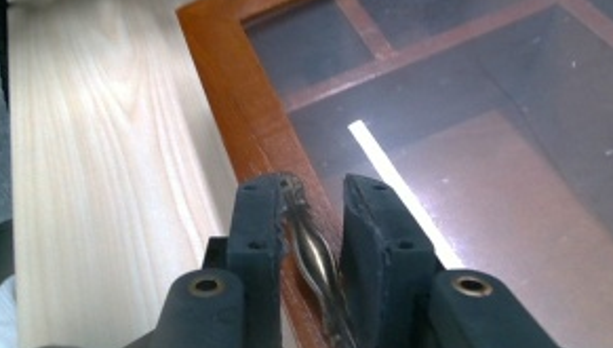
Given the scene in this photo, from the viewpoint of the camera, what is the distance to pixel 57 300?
0.191 meters

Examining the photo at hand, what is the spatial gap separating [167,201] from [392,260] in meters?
0.155

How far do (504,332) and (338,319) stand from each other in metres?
0.036

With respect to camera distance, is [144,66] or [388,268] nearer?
[388,268]

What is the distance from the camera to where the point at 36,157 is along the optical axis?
238 mm

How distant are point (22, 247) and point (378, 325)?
0.647 feet

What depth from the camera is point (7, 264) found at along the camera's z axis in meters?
0.361

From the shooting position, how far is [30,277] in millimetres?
199

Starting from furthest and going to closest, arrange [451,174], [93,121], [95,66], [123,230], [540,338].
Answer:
[95,66] > [93,121] > [123,230] > [451,174] > [540,338]

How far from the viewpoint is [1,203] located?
1.058 meters

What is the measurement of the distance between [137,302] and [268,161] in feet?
0.299

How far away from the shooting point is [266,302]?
0.254ft

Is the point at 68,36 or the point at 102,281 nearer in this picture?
the point at 102,281

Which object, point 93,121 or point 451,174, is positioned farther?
point 93,121

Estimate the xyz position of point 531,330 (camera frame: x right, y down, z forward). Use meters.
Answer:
(0.030, 0.021, 0.063)

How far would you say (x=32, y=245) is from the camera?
20.8cm

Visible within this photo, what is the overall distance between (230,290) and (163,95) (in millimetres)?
200

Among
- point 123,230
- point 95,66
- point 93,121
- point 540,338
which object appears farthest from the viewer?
point 95,66

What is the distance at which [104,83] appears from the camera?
0.260m

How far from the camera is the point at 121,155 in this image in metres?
0.229

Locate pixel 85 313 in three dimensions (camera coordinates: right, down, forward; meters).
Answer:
(-0.094, 0.059, 0.186)

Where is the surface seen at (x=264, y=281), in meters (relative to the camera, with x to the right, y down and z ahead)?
(-0.007, 0.018, 0.077)

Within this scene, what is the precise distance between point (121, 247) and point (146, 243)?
0.040 feet
